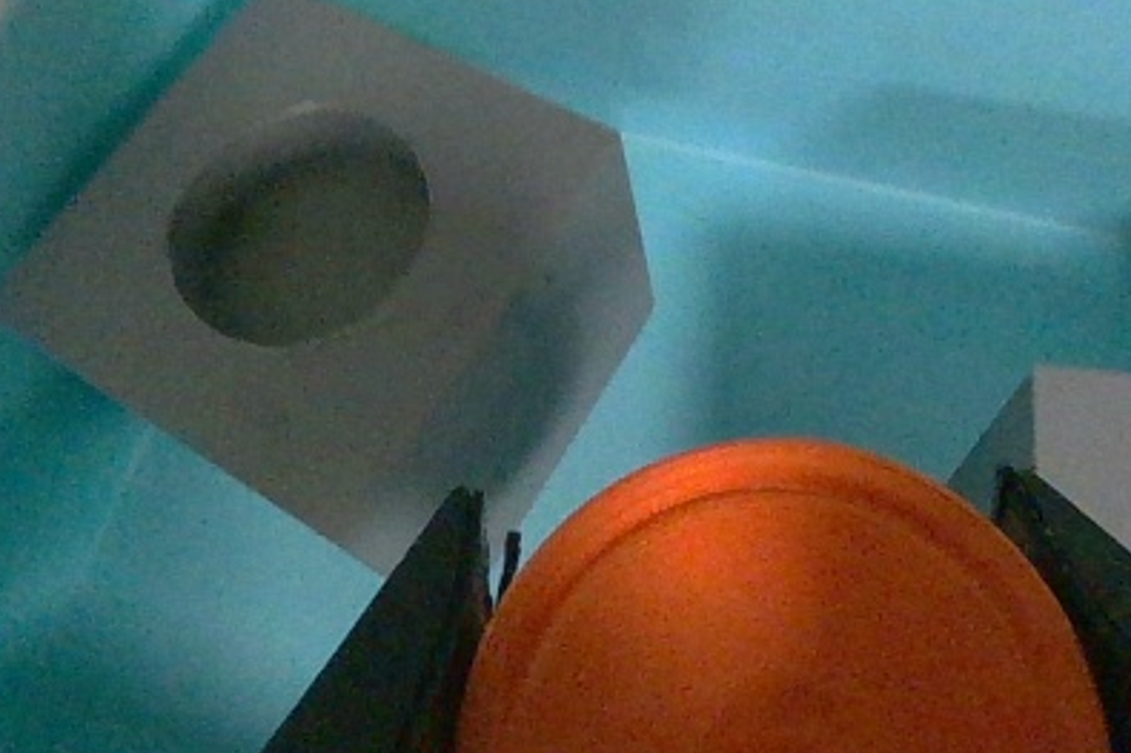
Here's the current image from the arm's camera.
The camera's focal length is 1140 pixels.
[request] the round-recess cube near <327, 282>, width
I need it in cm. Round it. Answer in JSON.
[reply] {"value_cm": 11}
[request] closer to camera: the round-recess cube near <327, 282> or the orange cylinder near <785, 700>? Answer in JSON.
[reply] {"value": "orange cylinder"}
